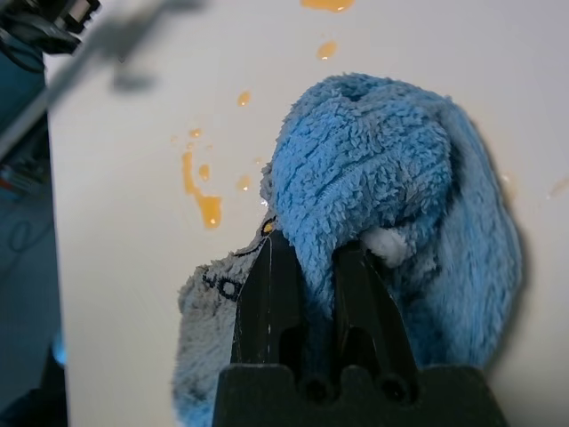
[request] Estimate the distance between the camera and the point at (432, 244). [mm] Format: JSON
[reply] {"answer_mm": 116}
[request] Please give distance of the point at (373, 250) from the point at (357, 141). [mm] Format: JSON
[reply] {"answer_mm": 35}
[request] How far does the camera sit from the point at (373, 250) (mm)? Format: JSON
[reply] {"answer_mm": 112}
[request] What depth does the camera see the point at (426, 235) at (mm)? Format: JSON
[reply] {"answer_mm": 114}
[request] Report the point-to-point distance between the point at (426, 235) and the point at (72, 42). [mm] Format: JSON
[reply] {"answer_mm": 329}
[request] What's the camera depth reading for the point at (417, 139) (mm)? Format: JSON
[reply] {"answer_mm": 107}
